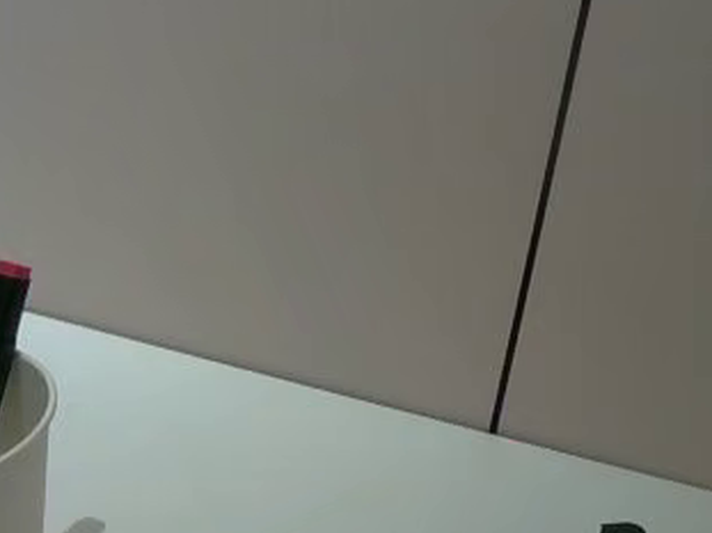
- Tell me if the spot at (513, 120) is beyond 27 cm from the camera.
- Yes
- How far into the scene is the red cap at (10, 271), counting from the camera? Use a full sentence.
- Relative to the camera, the red cap at (10, 271) sits at a depth of 34.1 cm.
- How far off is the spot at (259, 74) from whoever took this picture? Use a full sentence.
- The distance from the camera to the spot at (259, 74) is 47.3 cm.
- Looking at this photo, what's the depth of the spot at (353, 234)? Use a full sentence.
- From the viewpoint of this photo, the spot at (353, 234) is 49.6 cm away.
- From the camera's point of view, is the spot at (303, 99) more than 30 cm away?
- Yes
